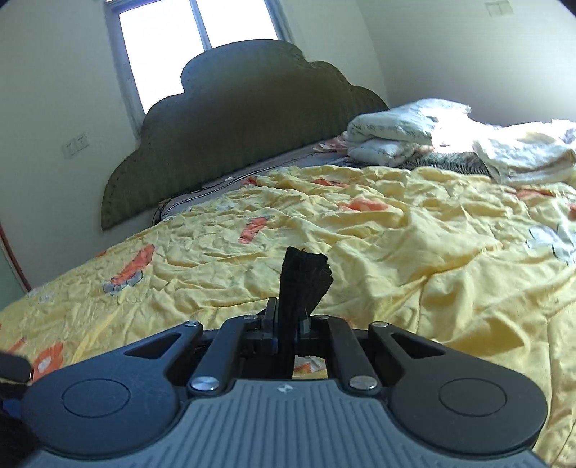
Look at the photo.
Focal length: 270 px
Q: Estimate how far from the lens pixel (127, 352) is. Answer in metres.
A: 0.064 m.
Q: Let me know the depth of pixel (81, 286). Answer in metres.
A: 0.498 m.
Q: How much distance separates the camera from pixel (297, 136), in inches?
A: 64.3 in.
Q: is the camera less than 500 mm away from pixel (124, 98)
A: No.
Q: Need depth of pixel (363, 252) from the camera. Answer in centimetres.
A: 28.7 cm.
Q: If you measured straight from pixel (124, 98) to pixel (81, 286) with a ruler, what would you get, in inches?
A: 49.2 in.
